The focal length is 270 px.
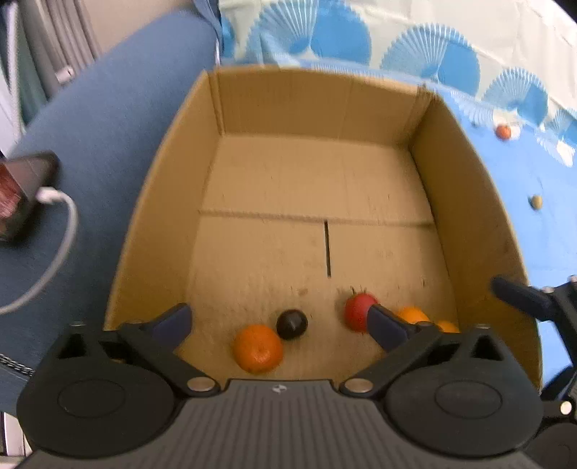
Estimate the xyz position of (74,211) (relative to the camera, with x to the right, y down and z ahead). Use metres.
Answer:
(-0.122, -0.018, 0.122)

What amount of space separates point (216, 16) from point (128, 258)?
526 millimetres

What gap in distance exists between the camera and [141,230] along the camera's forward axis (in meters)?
0.161

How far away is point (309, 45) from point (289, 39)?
4.4 centimetres

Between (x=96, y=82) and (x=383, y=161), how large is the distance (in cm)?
37.7

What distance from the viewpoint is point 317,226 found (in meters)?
0.276

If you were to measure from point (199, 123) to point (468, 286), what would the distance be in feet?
1.046

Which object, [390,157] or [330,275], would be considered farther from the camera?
[390,157]

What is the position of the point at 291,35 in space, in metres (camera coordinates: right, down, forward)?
(0.020, -0.416, 0.426)

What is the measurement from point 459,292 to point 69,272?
33.8 centimetres

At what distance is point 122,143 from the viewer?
0.666ft

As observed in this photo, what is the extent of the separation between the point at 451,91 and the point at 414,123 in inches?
13.27

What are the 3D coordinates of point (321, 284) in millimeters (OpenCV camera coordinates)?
(36, 40, 245)

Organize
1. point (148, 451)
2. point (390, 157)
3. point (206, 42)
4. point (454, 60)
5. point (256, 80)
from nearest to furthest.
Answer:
point (148, 451) < point (256, 80) < point (390, 157) < point (206, 42) < point (454, 60)

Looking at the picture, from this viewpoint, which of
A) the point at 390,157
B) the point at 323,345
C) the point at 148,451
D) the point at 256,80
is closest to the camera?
the point at 148,451

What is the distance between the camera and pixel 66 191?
0.149 m

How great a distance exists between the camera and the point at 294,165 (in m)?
0.313

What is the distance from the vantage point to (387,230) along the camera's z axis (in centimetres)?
27.3

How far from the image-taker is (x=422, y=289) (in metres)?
0.240

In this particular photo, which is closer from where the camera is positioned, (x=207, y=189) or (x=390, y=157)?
(x=207, y=189)

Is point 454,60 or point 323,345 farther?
point 454,60

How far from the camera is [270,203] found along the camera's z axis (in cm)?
28.6

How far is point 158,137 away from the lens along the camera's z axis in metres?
0.250
